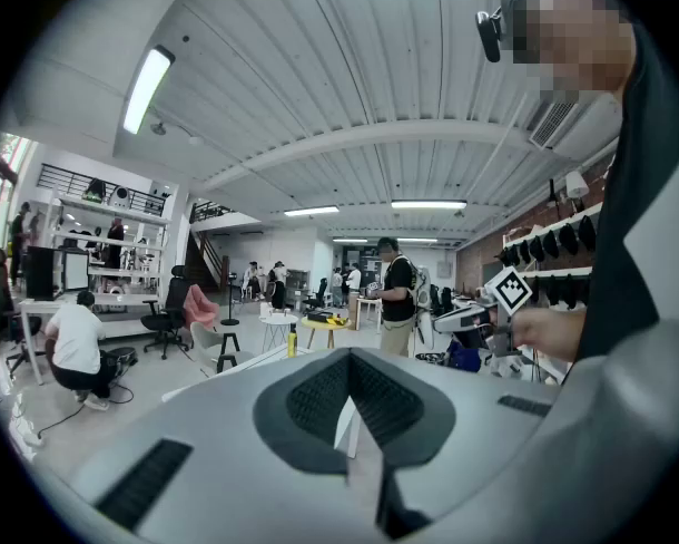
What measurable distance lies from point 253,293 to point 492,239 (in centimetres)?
667.2

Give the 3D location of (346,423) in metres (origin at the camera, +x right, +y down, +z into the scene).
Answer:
(0.021, 0.549, 0.496)

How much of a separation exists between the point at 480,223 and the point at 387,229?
2725mm

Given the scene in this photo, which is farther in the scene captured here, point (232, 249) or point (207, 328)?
point (232, 249)

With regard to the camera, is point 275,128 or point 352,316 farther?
point 352,316

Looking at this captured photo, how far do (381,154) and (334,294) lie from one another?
3916mm

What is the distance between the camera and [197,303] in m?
2.456

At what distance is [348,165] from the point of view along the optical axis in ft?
7.414

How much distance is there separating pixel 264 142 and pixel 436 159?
7.586ft

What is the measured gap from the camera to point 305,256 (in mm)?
4902

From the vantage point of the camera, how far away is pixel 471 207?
291.4cm

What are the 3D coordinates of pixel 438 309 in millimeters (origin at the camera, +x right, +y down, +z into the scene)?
(2859, 1110, 4420)

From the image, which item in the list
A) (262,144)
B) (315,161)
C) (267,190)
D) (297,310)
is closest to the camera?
(262,144)

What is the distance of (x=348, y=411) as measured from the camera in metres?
0.555

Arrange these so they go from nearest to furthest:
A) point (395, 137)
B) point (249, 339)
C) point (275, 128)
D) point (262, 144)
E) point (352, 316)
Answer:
point (395, 137) < point (275, 128) < point (262, 144) < point (249, 339) < point (352, 316)

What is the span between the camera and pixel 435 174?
83.25 inches

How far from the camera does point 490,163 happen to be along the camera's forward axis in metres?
1.349

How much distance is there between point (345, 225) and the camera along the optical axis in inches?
202.03

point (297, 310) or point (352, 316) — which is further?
point (297, 310)

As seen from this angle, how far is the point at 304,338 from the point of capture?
10.051 ft

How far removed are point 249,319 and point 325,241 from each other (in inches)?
121.15

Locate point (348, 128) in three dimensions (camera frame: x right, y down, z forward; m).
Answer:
(0.092, -1.578, 1.506)

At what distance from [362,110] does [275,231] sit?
4.536 m
